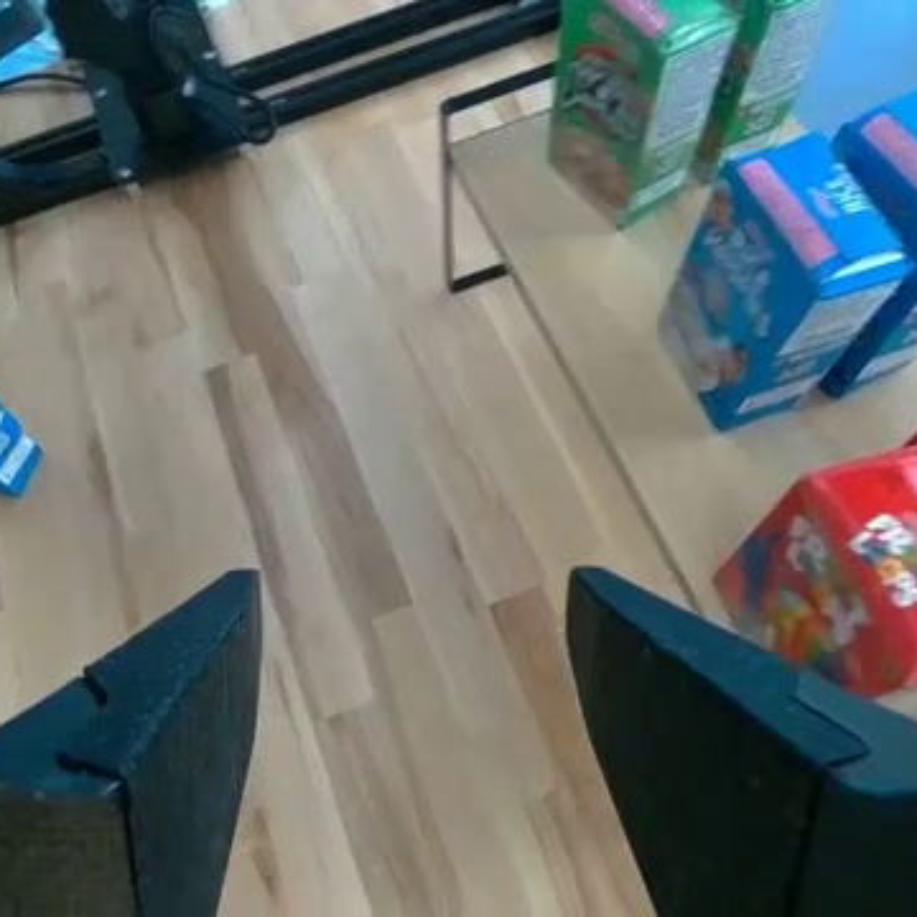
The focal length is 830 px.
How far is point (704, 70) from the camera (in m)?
0.388
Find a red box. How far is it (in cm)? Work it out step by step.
Pixel: (859, 587)
Edge pixels: (800, 482), (911, 682)
Apparent size = √((911 − 800)² + (682 − 482)²) = 229 px
True size ≈ 7.1 cm
Distance = focal length × true size ÷ apparent size = 830 × 7.1 ÷ 229 = 25.7 cm
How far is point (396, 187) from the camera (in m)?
0.703
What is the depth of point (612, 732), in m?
0.091
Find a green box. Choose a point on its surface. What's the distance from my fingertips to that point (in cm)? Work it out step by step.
Where the fingertips would meet: at (428, 601), depth ≈ 10.9 cm
Green box: at (640, 47), depth ≈ 38.0 cm
Forward = object depth − fingertip depth = 38.0 − 10.9 = 27.1 cm
Right of the fingertips ≈ 12.5 cm
Down from the fingertips ≈ -21.0 cm
Straight-line distance = √(forward² + right² + down²) = √(27.1² + 12.5² + (-21.0)²) = 36.5 cm
